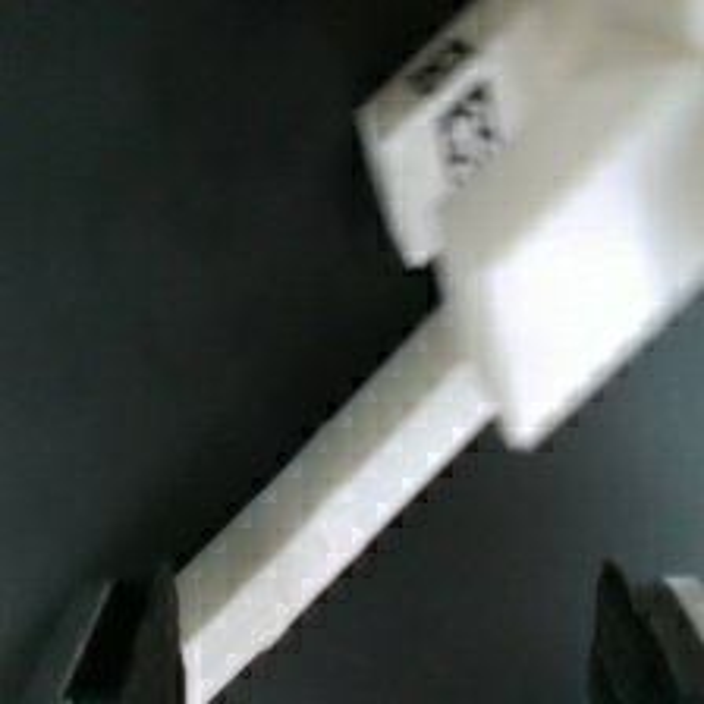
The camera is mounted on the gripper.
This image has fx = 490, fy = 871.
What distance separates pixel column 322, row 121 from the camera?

roughly 7.7 inches

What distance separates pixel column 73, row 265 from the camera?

roughly 7.4 inches

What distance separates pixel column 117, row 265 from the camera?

roughly 7.5 inches

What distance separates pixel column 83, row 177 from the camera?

roughly 7.1 inches

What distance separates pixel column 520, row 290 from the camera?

roughly 4.4 inches

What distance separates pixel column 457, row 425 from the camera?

roughly 8.3 inches

